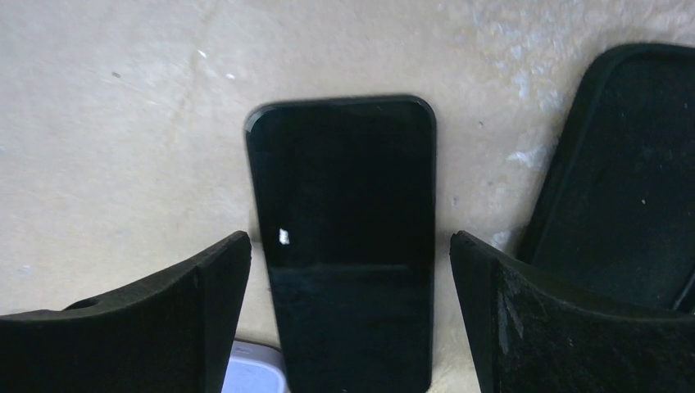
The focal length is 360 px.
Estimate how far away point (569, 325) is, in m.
0.068
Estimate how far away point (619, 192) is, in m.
0.138
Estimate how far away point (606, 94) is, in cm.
12.3
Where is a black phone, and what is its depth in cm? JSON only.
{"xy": [343, 151], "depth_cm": 13.3}
